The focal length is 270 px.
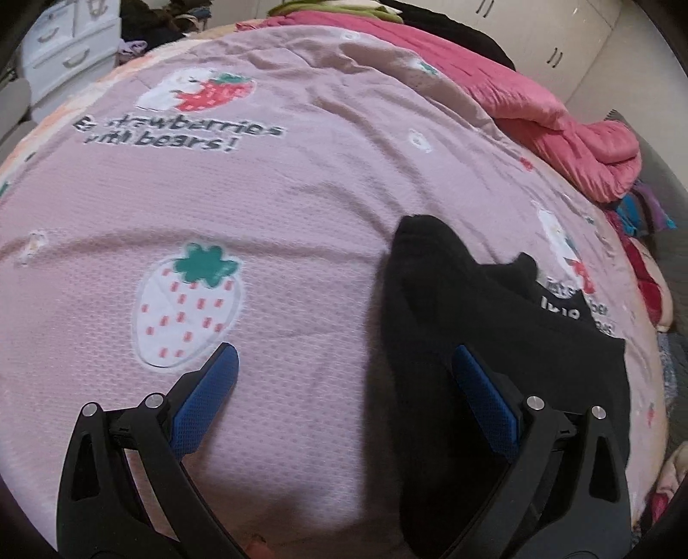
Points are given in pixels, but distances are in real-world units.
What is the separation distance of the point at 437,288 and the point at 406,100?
29.9cm

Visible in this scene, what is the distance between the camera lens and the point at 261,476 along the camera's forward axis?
0.09m

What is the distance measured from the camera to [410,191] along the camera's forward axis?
216 mm

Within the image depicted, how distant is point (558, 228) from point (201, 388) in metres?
0.51

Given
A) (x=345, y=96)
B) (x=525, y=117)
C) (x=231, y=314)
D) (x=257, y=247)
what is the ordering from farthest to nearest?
(x=525, y=117), (x=345, y=96), (x=257, y=247), (x=231, y=314)

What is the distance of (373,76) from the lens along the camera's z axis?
320 mm

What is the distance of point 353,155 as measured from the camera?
217 mm

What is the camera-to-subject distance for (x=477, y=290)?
0.17 meters

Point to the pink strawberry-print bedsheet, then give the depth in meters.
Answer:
[301,193], 0.181 meters

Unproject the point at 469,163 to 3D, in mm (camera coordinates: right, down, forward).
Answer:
(167, -147, 302)

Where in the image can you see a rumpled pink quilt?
(559, 129)

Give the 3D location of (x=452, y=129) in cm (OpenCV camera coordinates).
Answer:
(16.0, -21.5, 32.7)

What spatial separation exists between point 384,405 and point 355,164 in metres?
0.18

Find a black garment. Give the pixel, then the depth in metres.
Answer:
[494, 322], 0.158 metres

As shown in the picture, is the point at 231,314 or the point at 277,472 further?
the point at 231,314

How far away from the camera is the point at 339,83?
0.949 ft

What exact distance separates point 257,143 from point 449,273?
7.20 inches

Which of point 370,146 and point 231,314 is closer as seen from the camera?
point 231,314

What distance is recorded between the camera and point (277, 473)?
96mm

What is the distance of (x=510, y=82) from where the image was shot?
447mm
